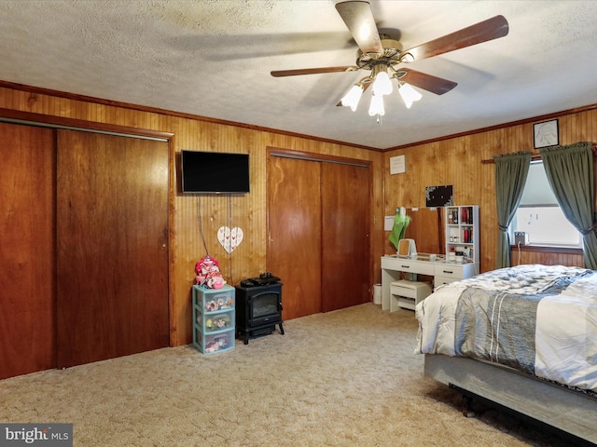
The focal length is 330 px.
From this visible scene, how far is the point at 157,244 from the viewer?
3312mm

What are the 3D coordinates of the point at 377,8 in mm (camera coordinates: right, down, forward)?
(414, -1130, 1729)

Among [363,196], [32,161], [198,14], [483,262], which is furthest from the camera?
[363,196]

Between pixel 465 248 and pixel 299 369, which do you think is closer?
pixel 299 369

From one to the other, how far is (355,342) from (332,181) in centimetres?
224

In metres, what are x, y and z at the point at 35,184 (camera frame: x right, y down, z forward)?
(-2.23, -0.33, 2.79)

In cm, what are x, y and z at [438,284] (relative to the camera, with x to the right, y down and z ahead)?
(170, 74, 399)

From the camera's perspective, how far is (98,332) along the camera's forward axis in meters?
3.03

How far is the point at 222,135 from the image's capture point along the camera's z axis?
3693 mm

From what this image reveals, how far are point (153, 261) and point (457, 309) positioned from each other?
275 centimetres

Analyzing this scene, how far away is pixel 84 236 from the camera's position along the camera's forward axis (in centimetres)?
296

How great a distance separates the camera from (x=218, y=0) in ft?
5.48

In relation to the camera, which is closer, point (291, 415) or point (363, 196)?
point (291, 415)

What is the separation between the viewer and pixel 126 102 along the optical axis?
3.08 metres

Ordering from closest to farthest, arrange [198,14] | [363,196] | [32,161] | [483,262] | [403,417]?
[198,14] → [403,417] → [32,161] → [483,262] → [363,196]

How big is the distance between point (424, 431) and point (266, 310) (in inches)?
78.5

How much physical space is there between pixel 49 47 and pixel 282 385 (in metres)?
2.82

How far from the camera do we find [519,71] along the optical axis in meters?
2.47

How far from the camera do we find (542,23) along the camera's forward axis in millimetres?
1868

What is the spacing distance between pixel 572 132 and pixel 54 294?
5.17 meters

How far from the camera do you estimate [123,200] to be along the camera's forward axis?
10.3ft

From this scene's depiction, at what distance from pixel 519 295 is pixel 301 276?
107 inches

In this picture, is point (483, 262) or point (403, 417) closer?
point (403, 417)
